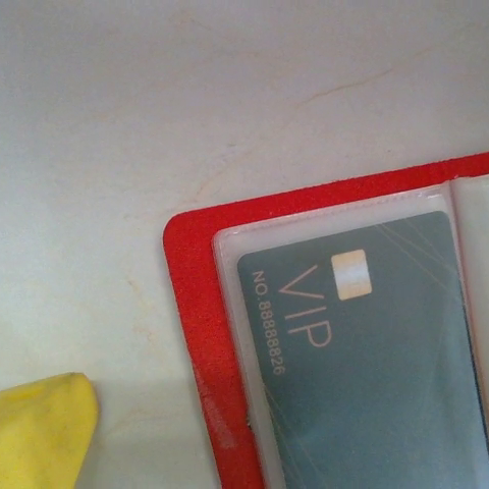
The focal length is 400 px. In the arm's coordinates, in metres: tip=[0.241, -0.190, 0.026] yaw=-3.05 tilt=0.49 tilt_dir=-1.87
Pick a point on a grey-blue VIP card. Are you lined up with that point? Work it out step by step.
Grey-blue VIP card: at (368, 368)
Spot straight below the gripper: (287, 381)
Offset right in the image ≈ 0.021 m
Offset up in the image ≈ 0.002 m
Image right, in the arm's axes = (cos(yaw), sin(yaw)) = (cos(-3.05), sin(-3.05)) = (-0.996, -0.091)
Image up, in the arm's axes = (-sin(yaw), cos(yaw)) = (0.091, -0.996)
Move = offset right × image right + offset up × image up = 0.021 × (-0.996, -0.091) + 0.002 × (0.091, -0.996) = (-0.021, -0.004) m
Goal = tip + move = (0.241, -0.190) + (-0.021, -0.004) = (0.220, -0.194) m
Distance to move = √((-0.021)² + (-0.004)²) = 0.021 m
Lined up (within 0.02 m)? 0.021 ≥ 0.02, so no
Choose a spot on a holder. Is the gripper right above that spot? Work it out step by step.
Holder: at (189, 295)
Spot straight below the gripper: (287, 381)
Offset right in the image ≈ -0.024 m
Offset up in the image ≈ 0.022 m
Image right, in the arm's axes = (cos(yaw), sin(yaw)) = (cos(-3.05), sin(-3.05)) = (-0.996, -0.091)
Image up, in the arm's axes = (-sin(yaw), cos(yaw)) = (0.091, -0.996)
Move = offset right × image right + offset up × image up = -0.024 × (-0.996, -0.091) + 0.022 × (0.091, -0.996) = (0.026, -0.020) m
Goal = tip + move = (0.241, -0.190) + (0.026, -0.020) = (0.267, -0.210) m
Distance to move = √(0.026² + (-0.020)²) = 0.033 m
Lined up (within 0.02 m)? 0.033 ≥ 0.02, so no
